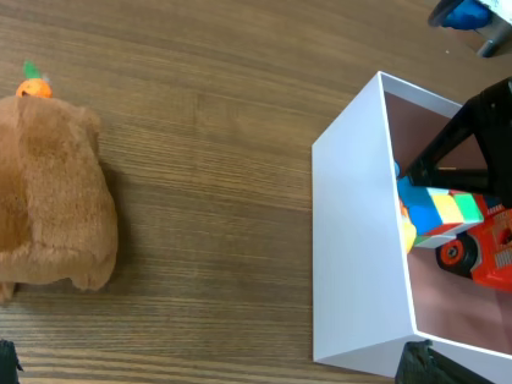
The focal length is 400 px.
> Which side edge of the image is the brown plush toy seen at <31, 224> close to, left or right?
left
> Answer false or true: the brown plush toy seen at <31, 224> is to the right of the red toy seen at <508, 254>.
false
